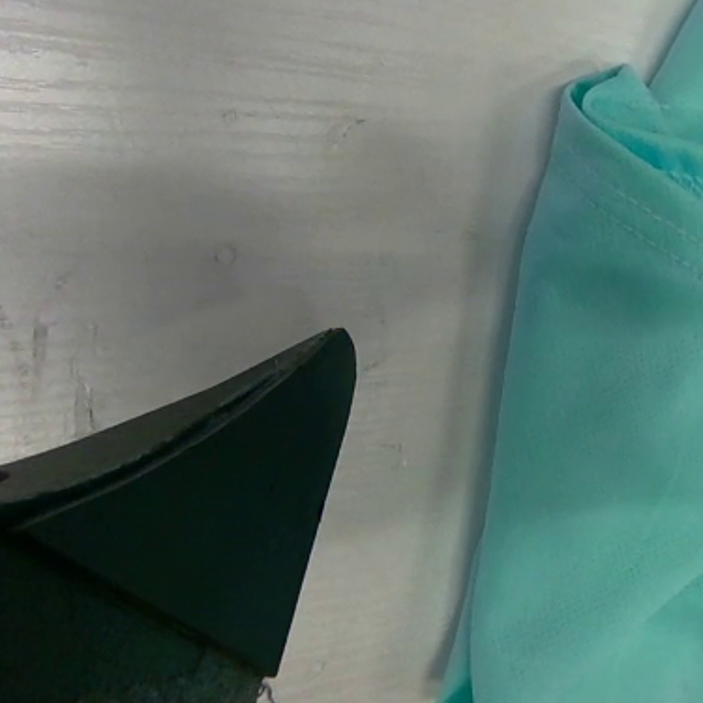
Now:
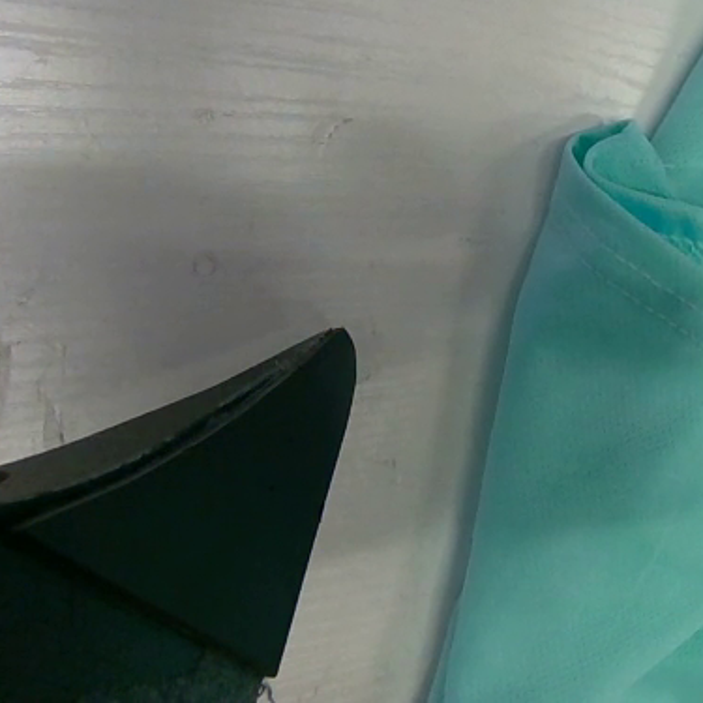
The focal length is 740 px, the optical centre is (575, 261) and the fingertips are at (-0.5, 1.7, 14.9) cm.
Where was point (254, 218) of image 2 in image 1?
[273, 211]
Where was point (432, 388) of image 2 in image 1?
[438, 375]
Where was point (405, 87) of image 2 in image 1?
[415, 89]
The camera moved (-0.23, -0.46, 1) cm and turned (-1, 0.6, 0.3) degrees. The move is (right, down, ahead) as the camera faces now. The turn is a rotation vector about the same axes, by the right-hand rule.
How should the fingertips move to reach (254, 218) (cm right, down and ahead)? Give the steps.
Same point in image 1: (273, 211)
Lens distortion: small
Without the rotation = (273, 211) rotated by (1, -0.6, -0.3) degrees = (263, 199)
Shift in y = 199 - 218 = -19 px
Pixels from centre = 199 - 261 = -62 px
Depth = (focal length · move down - pixels from centre · move ahead) / shift = (740 · (-0.46) - (-62) · 1) / (-19) = (-340.4 - (-62)) / (-19) = -278.4 / (-19) = 14.7 cm
Right of the camera = (x - centre x) · depth / focal length = (254 - 575) · 14.7 / 740 = -6.4 cm
Down from the camera = (y - centre y) · depth / focal length = (218 - 261) · 14.7 / 740 = -0.9 cm
Offset = (right, down, depth) - fingertips = (-6.4, -0.9, 14.7) - (-0.5, 1.7, 14.9) = (-5.9, -2.6, -0.2) cm
Between the fingers? no
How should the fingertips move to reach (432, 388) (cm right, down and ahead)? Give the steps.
Same point in image 1: (438, 375)
Lens distortion: small
Without the rotation = (438, 375) rotated by (1, -0.6, -0.3) degrees = (431, 363)
Shift in y = 363 - 388 = -25 px
Pixels from centre = 363 - 261 = 102 px
Depth = (focal length · move down - pixels from centre · move ahead) / shift = (740 · (-0.46) - 102 · 1) / (-25) = (-340.4 - 102) / (-25) = -442.4 / (-25) = 17.7 cm
Right of the camera = (x - centre x) · depth / focal length = (432 - 575) · 17.7 / 740 = -3.4 cm
Down from the camera = (y - centre y) · depth / focal length = (388 - 261) · 17.7 / 740 = 3.0 cm
Offset = (right, down, depth) - fingertips = (-3.4, 3.0, 17.7) - (-0.5, 1.7, 14.9) = (-2.9, 1.3, 2.8) cm
Between the fingers? no
